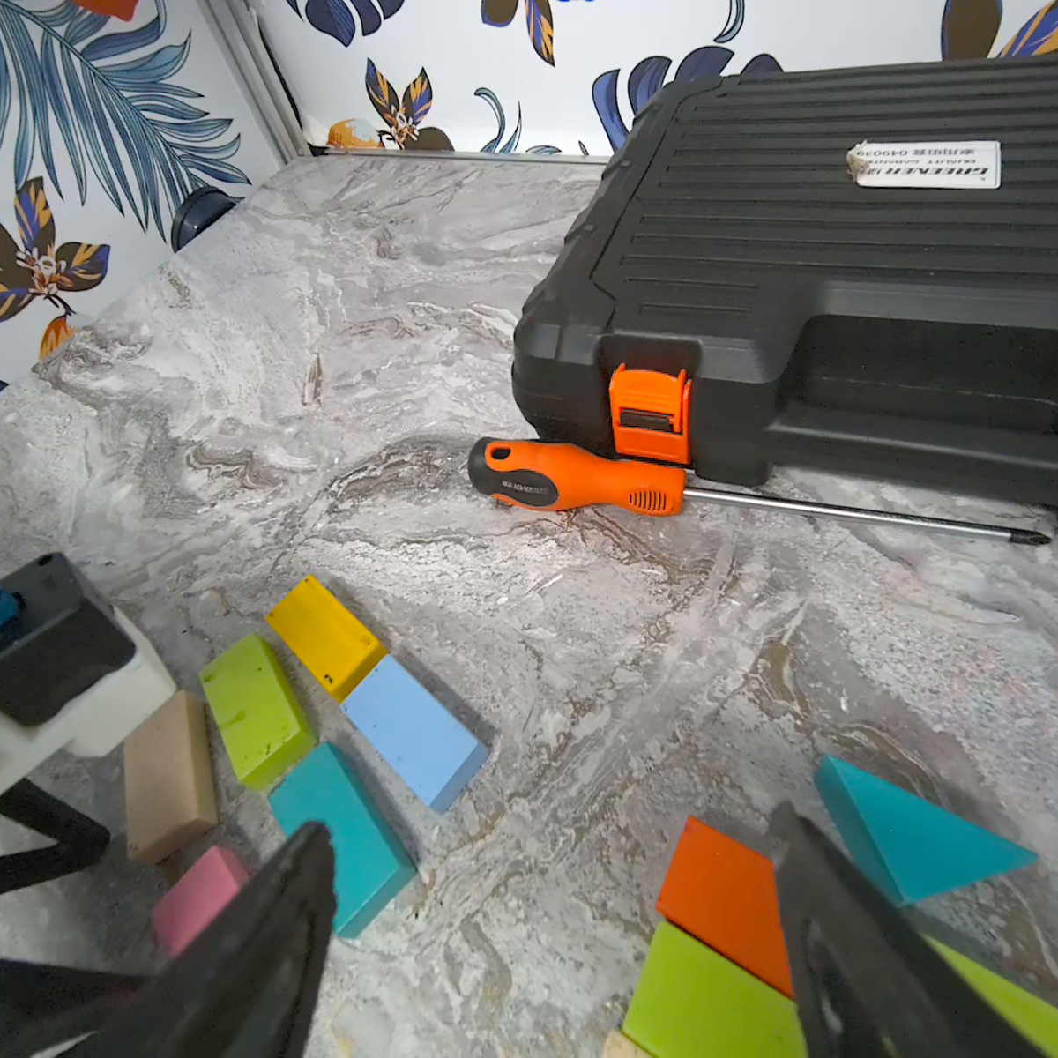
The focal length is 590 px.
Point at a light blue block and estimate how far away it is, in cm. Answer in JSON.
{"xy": [393, 711], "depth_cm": 24.7}
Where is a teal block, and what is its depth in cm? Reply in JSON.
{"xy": [922, 853], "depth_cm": 17.3}
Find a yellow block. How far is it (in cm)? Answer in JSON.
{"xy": [323, 633], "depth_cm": 27.8}
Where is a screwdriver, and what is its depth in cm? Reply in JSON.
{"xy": [540, 475], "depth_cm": 28.6}
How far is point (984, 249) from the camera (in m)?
0.247
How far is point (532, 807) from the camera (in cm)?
22.7
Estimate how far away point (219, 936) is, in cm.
7.0
